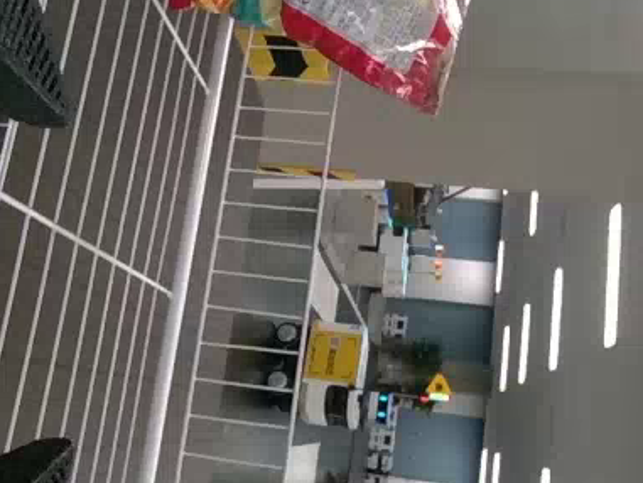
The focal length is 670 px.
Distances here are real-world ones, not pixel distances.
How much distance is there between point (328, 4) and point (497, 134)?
1550mm

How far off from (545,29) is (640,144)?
48.8 cm

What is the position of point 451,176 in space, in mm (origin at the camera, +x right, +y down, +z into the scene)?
(443, -220, 2282)

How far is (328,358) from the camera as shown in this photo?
4.73 m

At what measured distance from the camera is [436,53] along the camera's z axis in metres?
0.50

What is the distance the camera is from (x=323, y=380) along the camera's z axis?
4678mm

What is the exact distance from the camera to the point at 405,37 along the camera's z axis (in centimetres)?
48.7

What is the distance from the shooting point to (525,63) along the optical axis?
1.60 m

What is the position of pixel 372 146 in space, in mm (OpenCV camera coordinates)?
(161, -302, 2139)

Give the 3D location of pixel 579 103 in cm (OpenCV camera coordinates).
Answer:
(65.9, -35.1, 170.9)

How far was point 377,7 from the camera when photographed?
473mm

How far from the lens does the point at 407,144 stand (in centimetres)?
208.7

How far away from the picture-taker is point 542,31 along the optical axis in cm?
161.8

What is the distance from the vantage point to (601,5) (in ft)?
5.30
